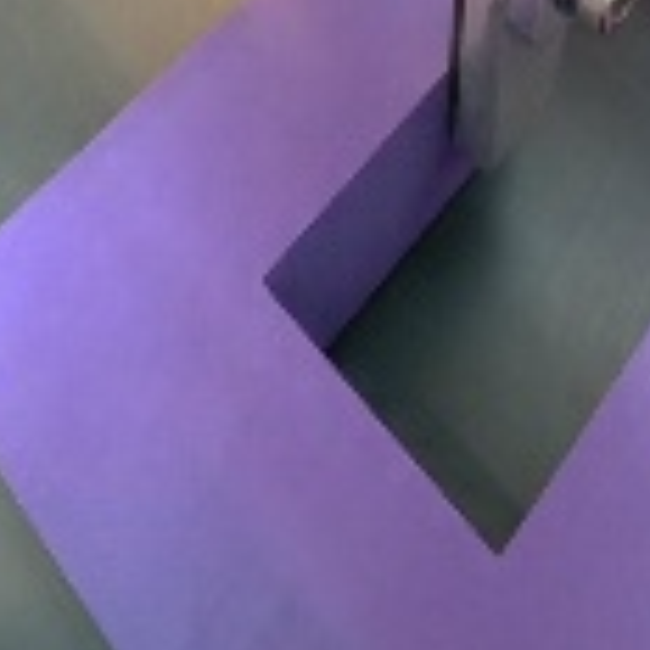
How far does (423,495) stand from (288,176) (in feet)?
0.138

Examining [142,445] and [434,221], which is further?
[434,221]

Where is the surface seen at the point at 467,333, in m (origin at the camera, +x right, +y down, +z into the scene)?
(0.024, 0.001, 0.147)

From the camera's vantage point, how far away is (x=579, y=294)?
5.88 inches

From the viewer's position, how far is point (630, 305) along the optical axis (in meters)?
0.148

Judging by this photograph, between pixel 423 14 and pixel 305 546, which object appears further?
pixel 423 14

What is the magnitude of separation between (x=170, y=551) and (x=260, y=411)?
17 mm

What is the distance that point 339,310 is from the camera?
148mm

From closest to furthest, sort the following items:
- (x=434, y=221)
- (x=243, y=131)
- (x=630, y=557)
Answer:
(x=630, y=557) < (x=243, y=131) < (x=434, y=221)

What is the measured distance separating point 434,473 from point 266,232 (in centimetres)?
3.9

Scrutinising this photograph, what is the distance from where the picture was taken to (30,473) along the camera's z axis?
115mm

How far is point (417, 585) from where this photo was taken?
0.353ft

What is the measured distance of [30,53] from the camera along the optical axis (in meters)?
0.170

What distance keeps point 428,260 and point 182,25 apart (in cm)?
6.2

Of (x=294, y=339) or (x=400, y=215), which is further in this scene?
(x=400, y=215)

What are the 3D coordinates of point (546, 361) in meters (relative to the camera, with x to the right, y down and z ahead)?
(0.037, 0.004, 0.145)

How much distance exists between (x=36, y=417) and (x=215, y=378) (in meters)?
0.023

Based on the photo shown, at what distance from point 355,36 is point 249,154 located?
25mm

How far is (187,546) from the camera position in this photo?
0.360 ft

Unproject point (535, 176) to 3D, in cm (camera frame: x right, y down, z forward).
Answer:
(3.9, -2.1, 15.8)

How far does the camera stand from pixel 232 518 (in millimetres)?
111

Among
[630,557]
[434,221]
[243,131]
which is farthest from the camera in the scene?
[434,221]

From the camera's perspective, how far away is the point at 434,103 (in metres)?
0.141
